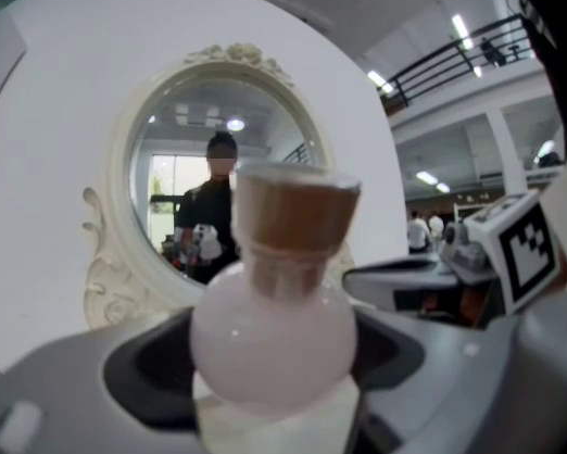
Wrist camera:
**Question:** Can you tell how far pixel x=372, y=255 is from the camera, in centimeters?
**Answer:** ~53.1 centimeters

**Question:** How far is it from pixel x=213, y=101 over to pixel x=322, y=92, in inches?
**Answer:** ~15.1 inches

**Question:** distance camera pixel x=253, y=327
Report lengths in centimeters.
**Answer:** ~7.1 centimeters

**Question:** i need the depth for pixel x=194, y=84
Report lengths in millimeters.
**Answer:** ~284 millimeters

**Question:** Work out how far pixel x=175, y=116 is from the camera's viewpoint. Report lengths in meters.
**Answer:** ~0.269 meters

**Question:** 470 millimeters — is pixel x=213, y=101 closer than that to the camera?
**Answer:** yes

